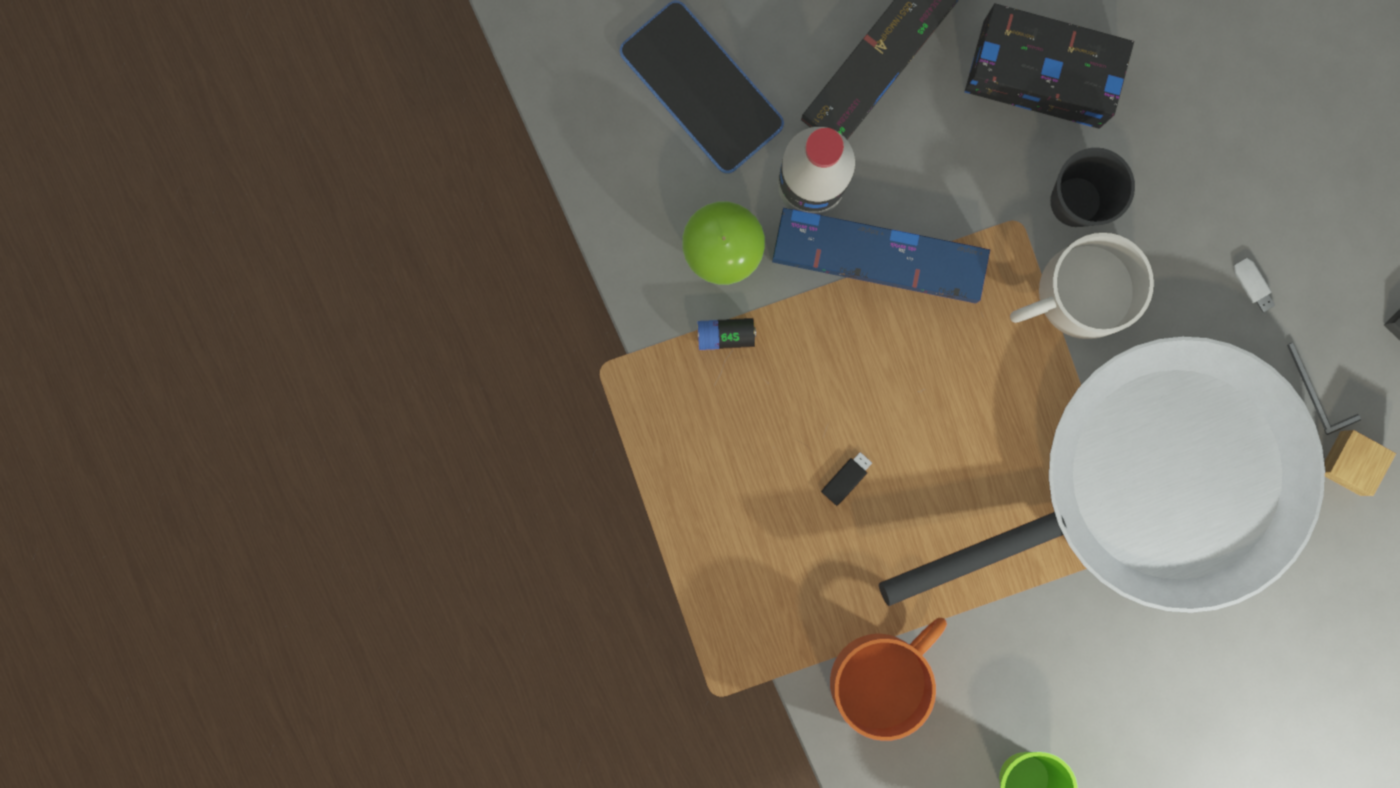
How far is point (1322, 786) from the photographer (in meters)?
2.116

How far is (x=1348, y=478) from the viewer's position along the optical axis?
6.838 ft

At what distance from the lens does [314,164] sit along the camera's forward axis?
2935 millimetres

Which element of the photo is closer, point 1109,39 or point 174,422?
point 1109,39

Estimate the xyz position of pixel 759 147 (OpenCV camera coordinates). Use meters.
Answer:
(0.053, -0.220, 2.130)

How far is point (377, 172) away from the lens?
293.5 cm

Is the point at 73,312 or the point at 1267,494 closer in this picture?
the point at 1267,494

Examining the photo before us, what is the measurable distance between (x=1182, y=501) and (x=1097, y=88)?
0.374 metres

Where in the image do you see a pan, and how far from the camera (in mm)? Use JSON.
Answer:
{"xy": [1170, 480], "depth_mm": 2122}

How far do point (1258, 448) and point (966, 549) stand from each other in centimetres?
28.4

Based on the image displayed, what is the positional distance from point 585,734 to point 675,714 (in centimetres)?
11.2

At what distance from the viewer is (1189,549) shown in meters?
2.120

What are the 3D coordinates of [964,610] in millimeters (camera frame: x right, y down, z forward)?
(235, 192, 2121)

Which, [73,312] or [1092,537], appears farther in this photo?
[73,312]

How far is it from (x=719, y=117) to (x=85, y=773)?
4.258ft

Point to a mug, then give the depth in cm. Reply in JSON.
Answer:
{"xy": [886, 683], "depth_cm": 211.5}

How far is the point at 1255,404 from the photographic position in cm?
212.4

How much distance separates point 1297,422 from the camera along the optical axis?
2.095 meters

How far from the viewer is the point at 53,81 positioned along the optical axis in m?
2.939
